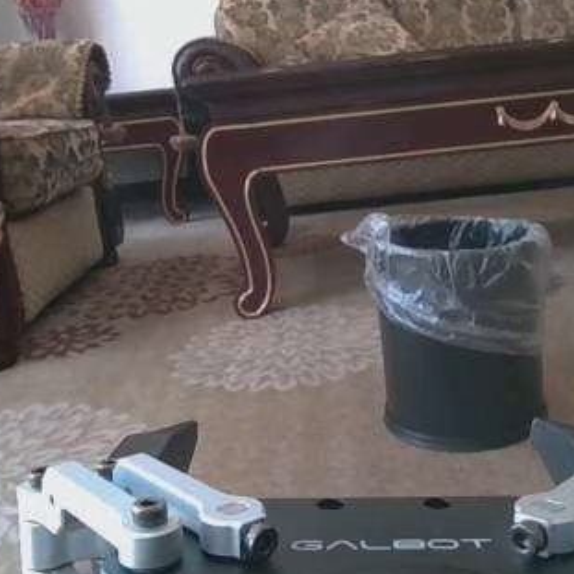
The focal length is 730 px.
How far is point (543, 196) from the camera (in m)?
2.58
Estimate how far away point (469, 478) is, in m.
0.87
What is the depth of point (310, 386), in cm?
117.9
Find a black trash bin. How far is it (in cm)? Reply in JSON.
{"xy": [460, 285], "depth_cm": 87.0}
